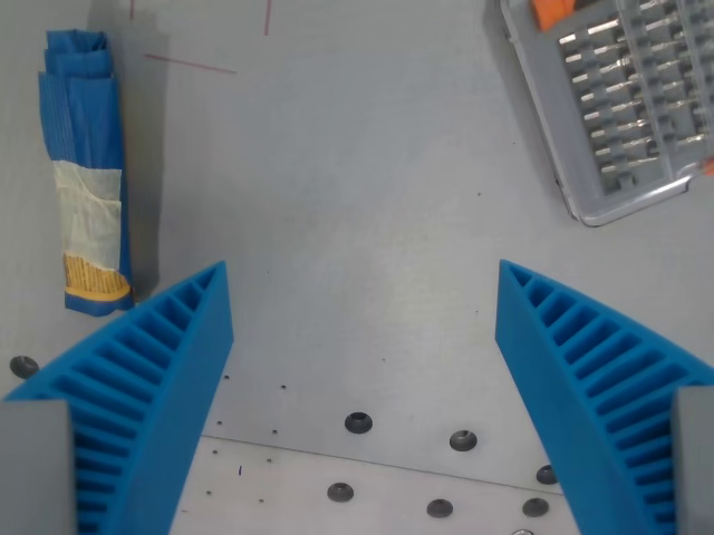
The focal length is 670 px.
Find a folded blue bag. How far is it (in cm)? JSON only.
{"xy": [84, 167], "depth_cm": 32.8}
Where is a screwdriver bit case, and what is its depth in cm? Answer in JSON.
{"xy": [625, 100], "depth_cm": 33.1}
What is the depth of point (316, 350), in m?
0.413
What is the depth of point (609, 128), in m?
0.338
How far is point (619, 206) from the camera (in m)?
0.353
